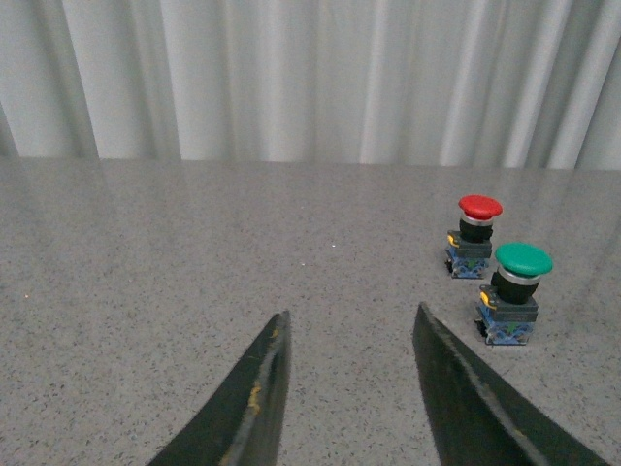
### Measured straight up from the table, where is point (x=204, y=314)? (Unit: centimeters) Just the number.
0

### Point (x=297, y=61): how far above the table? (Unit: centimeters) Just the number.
17

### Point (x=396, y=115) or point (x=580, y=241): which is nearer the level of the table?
point (x=580, y=241)

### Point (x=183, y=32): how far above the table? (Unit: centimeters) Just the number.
20

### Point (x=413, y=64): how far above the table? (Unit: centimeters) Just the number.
16

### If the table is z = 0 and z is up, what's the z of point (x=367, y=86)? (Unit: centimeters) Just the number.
13

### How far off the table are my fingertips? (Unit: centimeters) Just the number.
15

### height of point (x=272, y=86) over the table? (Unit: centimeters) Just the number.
13

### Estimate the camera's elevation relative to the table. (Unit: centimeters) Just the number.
22

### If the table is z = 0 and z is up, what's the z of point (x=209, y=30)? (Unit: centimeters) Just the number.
21

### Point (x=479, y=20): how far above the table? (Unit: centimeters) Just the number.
23

